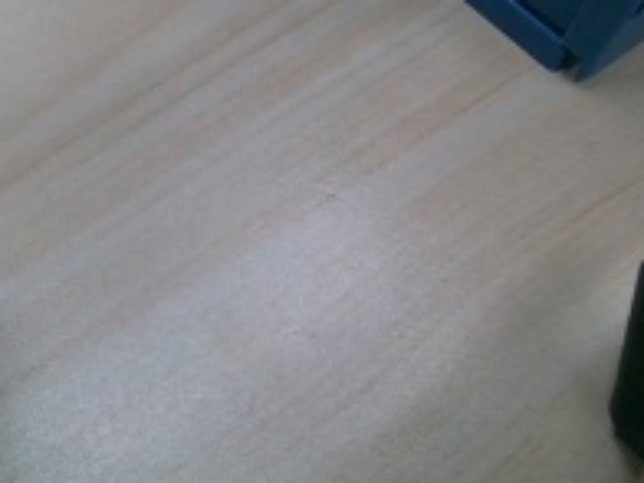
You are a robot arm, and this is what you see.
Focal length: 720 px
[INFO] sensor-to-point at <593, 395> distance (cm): 10
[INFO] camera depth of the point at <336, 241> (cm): 11
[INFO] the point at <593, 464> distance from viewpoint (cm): 10
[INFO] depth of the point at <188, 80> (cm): 12
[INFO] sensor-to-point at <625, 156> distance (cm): 12
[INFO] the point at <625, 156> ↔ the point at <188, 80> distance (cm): 7
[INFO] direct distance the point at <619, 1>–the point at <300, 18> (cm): 5
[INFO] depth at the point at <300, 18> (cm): 13
